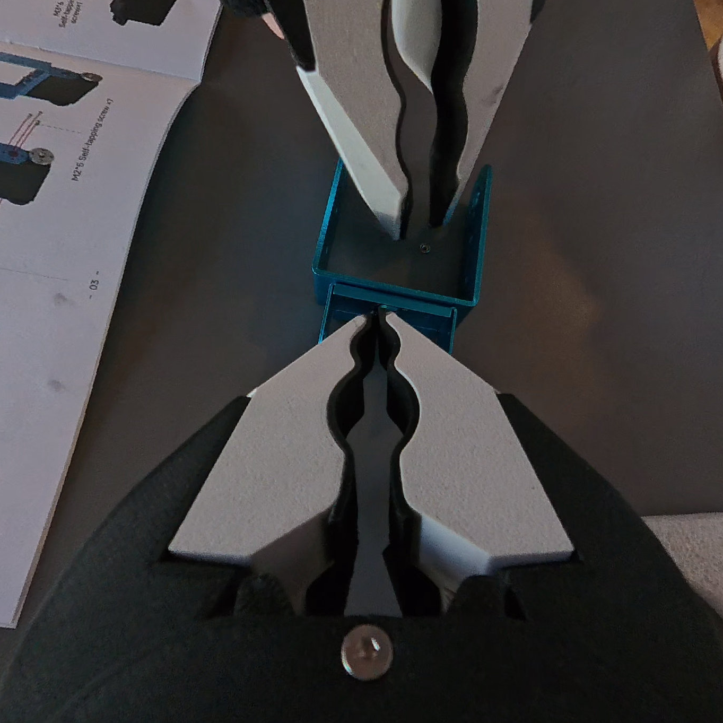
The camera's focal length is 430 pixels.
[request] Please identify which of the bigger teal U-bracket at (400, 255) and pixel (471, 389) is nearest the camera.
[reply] pixel (471, 389)
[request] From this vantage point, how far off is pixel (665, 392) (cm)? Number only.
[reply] 16.2
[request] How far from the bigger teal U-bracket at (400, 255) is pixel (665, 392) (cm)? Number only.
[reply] 11.7
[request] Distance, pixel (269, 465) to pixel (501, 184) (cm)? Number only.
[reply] 16.0
